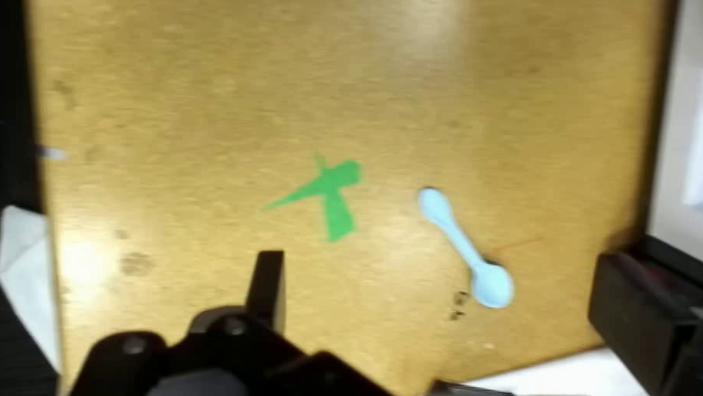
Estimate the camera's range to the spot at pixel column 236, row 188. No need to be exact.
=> About 38 cm
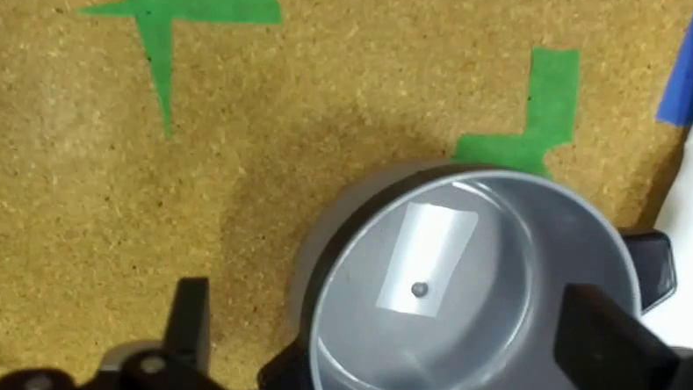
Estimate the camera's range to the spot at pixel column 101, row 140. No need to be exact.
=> About 24 cm
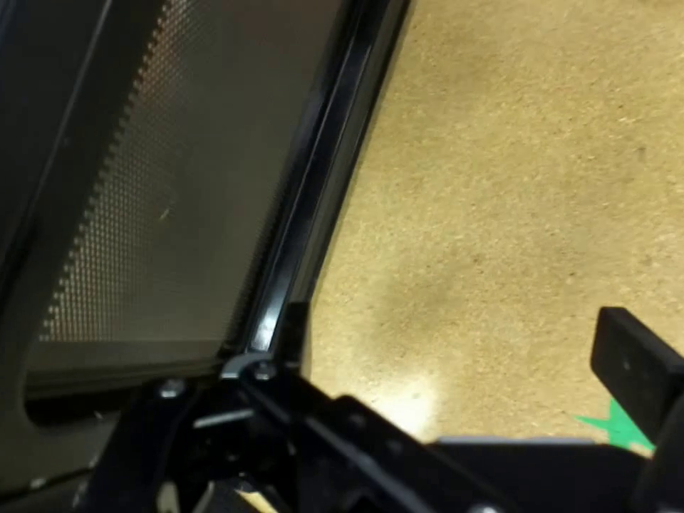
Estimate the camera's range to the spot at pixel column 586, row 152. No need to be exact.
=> About 35 cm
